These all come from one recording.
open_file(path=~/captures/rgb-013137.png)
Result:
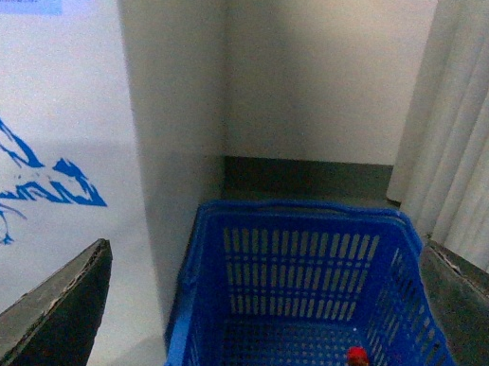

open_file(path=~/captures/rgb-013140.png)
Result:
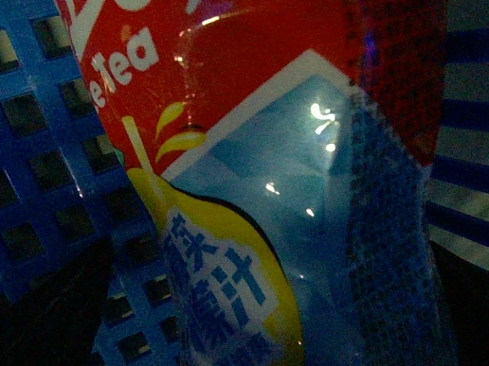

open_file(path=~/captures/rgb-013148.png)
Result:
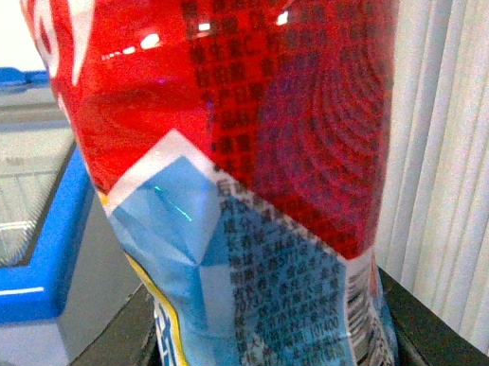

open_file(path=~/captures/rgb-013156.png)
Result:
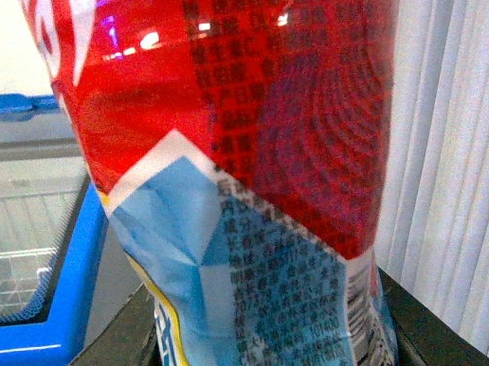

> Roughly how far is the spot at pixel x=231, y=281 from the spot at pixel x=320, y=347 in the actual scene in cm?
2.0cm
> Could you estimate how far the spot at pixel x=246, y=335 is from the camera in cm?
6.3cm
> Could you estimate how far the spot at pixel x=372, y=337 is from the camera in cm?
6.9cm
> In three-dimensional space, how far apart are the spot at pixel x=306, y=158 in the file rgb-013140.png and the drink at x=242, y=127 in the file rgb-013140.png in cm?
1.1cm
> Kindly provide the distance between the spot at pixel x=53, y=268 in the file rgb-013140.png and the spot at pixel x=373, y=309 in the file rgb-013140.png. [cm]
8.0cm
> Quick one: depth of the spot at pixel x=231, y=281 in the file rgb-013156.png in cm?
6.1cm
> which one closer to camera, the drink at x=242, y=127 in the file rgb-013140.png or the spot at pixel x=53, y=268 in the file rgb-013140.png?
the drink at x=242, y=127 in the file rgb-013140.png
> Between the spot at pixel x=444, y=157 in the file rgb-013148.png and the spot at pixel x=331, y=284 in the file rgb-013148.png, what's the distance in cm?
51.5cm
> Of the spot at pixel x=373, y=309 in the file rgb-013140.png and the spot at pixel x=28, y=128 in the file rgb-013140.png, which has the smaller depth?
the spot at pixel x=373, y=309 in the file rgb-013140.png
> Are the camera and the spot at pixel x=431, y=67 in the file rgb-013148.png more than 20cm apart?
yes
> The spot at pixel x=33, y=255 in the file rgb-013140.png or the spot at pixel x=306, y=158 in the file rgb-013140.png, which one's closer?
the spot at pixel x=306, y=158 in the file rgb-013140.png
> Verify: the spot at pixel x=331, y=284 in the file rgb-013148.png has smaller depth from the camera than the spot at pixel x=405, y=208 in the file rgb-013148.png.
yes
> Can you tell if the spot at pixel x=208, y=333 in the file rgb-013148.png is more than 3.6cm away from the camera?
yes
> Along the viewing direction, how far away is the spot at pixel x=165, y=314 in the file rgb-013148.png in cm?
6.5cm
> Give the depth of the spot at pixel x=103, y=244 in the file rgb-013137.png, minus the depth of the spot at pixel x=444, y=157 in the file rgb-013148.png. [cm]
-41.7cm
